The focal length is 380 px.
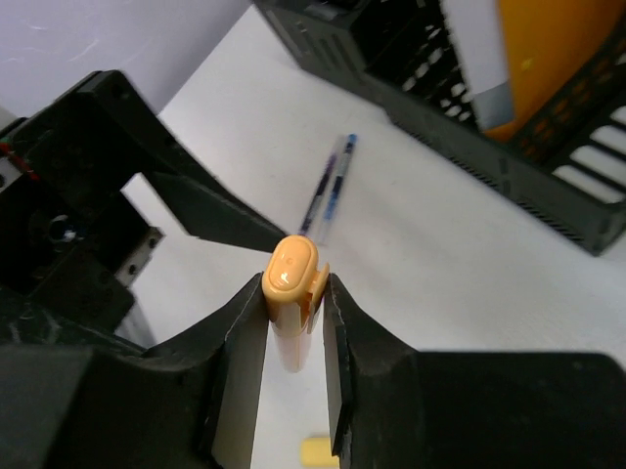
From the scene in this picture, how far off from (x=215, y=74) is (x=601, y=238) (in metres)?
0.61

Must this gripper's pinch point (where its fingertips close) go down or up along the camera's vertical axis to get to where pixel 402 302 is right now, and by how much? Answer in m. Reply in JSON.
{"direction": "down", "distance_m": 0.043}

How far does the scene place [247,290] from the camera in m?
0.12

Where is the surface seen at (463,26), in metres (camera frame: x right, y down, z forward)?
(0.089, -0.127, 0.226)

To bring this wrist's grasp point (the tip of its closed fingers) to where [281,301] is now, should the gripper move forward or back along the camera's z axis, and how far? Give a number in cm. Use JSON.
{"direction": "back", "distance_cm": 2.5}

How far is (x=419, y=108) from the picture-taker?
339 millimetres

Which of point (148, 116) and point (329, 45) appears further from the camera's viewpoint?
point (329, 45)

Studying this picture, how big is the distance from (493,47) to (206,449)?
270 mm

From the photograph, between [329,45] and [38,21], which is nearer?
[329,45]

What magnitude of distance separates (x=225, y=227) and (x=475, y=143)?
0.694 ft

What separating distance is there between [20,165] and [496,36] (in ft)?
0.88

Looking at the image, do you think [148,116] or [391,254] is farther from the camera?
[391,254]

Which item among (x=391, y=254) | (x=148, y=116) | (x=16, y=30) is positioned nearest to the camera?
(x=148, y=116)

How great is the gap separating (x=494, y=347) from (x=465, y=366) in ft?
1.06

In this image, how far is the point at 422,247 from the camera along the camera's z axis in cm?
37.5

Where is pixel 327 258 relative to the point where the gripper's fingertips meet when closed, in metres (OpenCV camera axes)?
(0.021, 0.003, 0.271)

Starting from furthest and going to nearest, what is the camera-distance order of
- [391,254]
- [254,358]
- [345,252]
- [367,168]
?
[367,168], [345,252], [391,254], [254,358]

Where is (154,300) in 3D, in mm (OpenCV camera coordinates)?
(-219, 83, 526)

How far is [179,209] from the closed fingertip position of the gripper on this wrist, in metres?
0.10

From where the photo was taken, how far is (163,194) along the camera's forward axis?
0.696ft

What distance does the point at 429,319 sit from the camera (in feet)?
1.14

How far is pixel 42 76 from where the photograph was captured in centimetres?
61.1

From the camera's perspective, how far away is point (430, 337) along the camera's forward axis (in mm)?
341

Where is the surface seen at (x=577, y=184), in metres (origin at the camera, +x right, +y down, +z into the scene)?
(0.230, -0.049, 0.329)

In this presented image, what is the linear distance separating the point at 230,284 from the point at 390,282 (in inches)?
7.96

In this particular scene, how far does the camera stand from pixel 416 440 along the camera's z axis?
1.36 inches

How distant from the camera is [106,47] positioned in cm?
64.0
